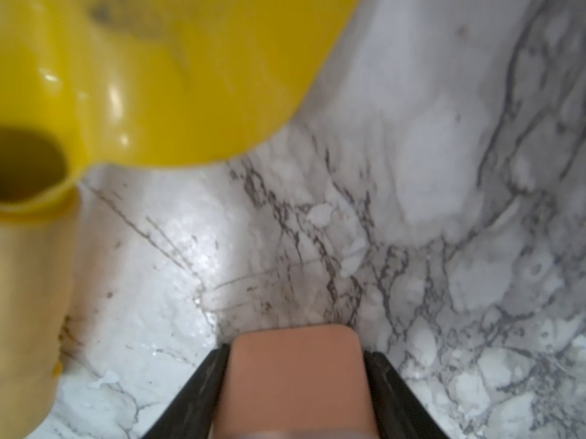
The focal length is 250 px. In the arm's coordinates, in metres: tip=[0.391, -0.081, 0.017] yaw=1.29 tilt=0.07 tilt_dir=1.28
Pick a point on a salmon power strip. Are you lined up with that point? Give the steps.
Salmon power strip: pixel (296, 383)
Spot straight below the gripper: (293, 352)
Offset right in the image ≈ 0.000 m
Offset up in the image ≈ 0.009 m, after correcting for the viewing angle (in raw pixels, the point is below the landing spot)
Image right, in the arm's axes = (cos(yaw), sin(yaw)) = (cos(1.29), sin(1.29)) = (0.277, 0.961)
Image up, in the arm's axes = (-sin(yaw), cos(yaw)) = (-0.961, 0.277)
Move = offset right * image right + offset up * image up = 0.000 * (0.277, 0.961) + 0.009 * (-0.961, 0.277) = (-0.009, 0.002) m
Target = tip + move = (0.391, -0.081) + (-0.009, 0.002) = (0.382, -0.079) m
Length of the move = sqrt((-0.009)^2 + 0.002^2) = 0.009 m
Lined up (within 0.02 m)? 0.009 < 0.02, so yes
